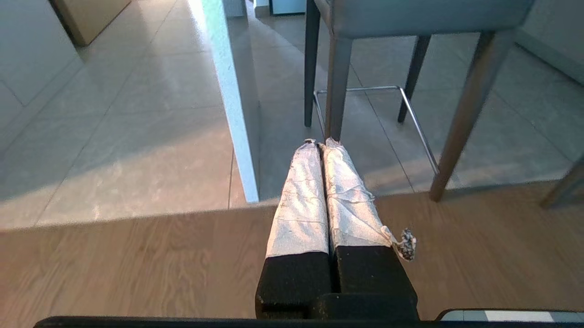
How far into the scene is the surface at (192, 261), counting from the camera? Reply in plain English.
The surface at (192, 261) lies at roughly 83.0 centimetres from the camera.
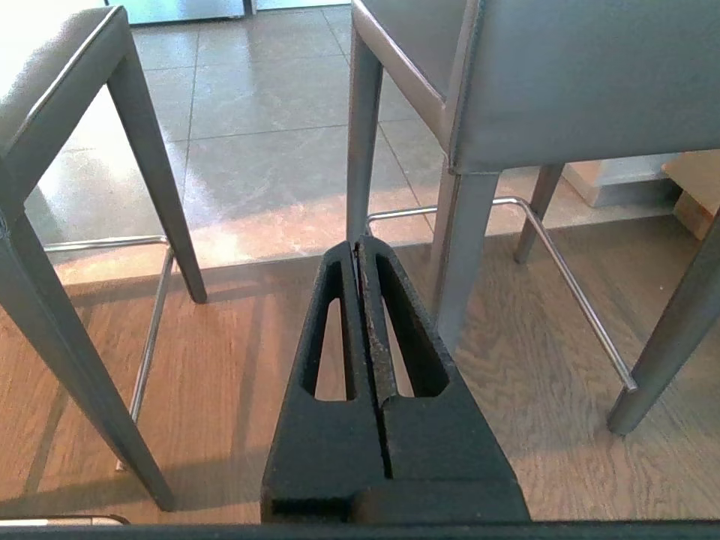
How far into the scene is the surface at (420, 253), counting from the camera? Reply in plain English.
The surface at (420, 253) lies at roughly 114.2 centimetres from the camera.
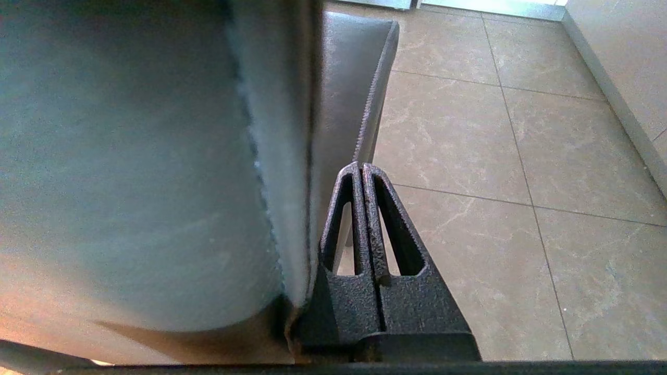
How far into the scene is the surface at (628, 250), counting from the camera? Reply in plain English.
The surface at (628, 250) lies at roughly 90.7 centimetres from the camera.
